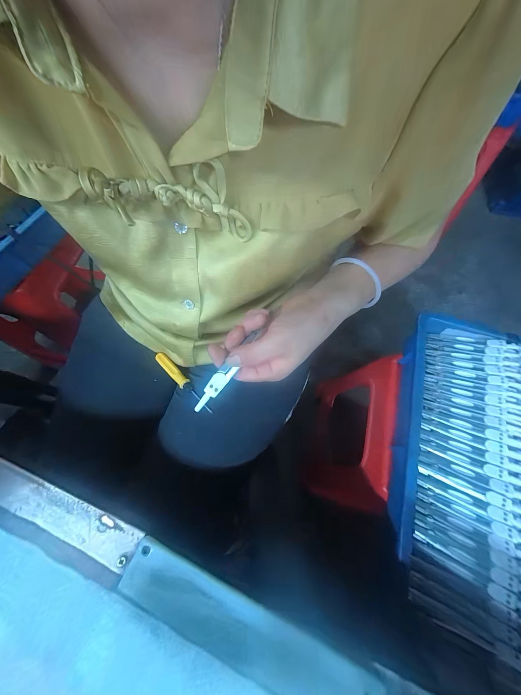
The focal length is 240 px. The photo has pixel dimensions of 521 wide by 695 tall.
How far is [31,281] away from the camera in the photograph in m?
0.509

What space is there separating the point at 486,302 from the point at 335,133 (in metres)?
1.329

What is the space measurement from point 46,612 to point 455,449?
0.460m

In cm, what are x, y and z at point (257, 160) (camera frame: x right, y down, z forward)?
(-0.2, -13.7, 17.7)

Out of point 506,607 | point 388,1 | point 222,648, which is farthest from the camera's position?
point 506,607

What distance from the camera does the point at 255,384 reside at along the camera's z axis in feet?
1.166

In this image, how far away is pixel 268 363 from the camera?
23.3 centimetres

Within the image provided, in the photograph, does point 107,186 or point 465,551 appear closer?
point 107,186

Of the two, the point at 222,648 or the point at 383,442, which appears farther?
the point at 383,442

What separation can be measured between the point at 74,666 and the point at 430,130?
44.0 centimetres

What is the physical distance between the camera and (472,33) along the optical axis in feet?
0.425

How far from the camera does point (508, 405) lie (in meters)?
0.339

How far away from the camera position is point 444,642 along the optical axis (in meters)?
0.256

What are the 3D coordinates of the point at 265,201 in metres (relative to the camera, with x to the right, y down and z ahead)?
(0.004, -0.118, 0.195)

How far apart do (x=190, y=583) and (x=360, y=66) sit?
14.21 inches

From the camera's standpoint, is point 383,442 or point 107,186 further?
point 383,442

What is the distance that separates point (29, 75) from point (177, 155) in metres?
0.096

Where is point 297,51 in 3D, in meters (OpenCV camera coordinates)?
(0.018, -0.143, 0.117)

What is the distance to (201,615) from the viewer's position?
0.580 ft

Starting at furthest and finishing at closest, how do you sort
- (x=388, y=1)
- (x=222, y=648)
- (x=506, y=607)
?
1. (x=506, y=607)
2. (x=222, y=648)
3. (x=388, y=1)

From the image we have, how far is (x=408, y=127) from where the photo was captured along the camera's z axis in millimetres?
165

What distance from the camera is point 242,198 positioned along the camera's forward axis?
0.652 ft

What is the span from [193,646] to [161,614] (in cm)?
3.0
